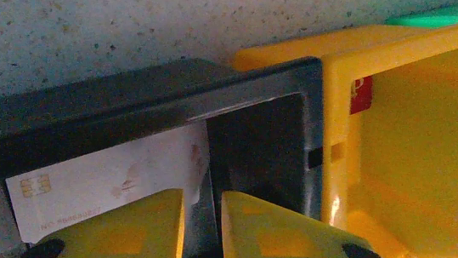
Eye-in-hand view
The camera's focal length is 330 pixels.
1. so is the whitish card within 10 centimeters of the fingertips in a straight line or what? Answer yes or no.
Yes.
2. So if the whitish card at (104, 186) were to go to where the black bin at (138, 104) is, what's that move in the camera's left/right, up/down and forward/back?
Right: 2.9 centimeters, up: 4.3 centimeters, back: 7.1 centimeters.
